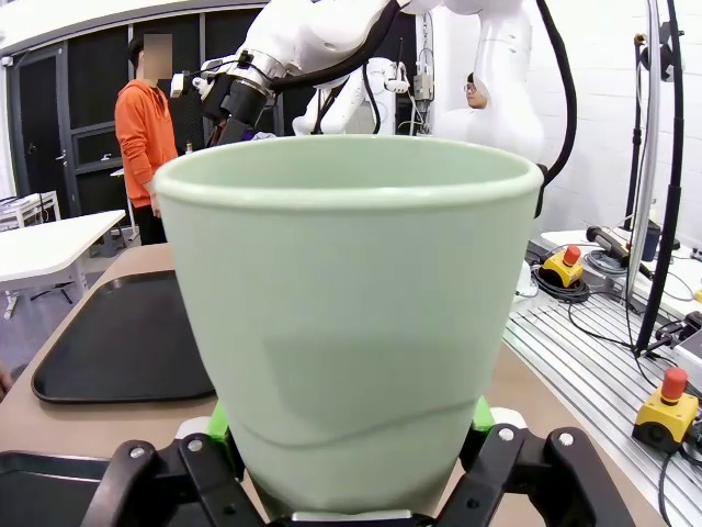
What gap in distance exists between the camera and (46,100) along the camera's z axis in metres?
3.102

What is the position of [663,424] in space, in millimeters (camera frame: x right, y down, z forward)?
(414, 204, 380)

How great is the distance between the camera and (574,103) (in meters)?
0.630

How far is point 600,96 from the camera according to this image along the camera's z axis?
7.098ft

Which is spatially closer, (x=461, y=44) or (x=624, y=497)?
(x=624, y=497)

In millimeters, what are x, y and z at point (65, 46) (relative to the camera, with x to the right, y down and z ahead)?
(-3062, -2393, 2968)

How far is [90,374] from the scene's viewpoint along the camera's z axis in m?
0.370

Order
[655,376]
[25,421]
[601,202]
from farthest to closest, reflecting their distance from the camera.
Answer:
[601,202]
[655,376]
[25,421]

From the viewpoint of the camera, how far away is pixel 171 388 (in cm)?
36.2

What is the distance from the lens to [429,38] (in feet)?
12.475

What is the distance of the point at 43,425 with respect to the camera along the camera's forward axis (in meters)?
0.291

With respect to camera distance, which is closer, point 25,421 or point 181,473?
point 181,473

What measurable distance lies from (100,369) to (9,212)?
3577 mm

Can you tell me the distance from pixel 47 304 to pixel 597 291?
3385 millimetres

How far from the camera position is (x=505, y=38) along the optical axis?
64.0 centimetres

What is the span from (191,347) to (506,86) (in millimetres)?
666

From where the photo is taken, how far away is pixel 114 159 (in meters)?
3.682

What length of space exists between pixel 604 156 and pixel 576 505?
286.9cm

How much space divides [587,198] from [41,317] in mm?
4047

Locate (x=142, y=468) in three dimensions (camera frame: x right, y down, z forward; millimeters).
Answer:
(-53, 50, 82)

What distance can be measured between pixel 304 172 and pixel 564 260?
0.889 meters

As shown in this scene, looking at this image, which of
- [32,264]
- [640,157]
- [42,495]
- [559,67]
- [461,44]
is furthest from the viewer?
[461,44]

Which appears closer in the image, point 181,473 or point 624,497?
point 181,473
